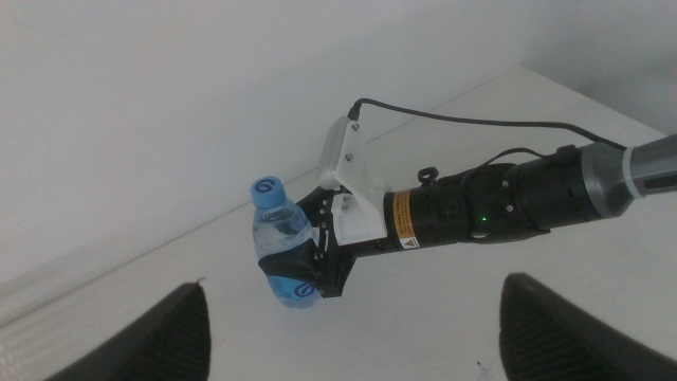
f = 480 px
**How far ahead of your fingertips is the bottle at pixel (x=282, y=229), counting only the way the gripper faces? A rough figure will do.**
30 cm ahead.

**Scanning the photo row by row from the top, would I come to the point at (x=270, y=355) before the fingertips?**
No.

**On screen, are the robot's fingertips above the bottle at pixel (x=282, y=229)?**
No.

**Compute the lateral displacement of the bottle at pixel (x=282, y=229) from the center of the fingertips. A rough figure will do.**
Roughly 6 cm to the left.

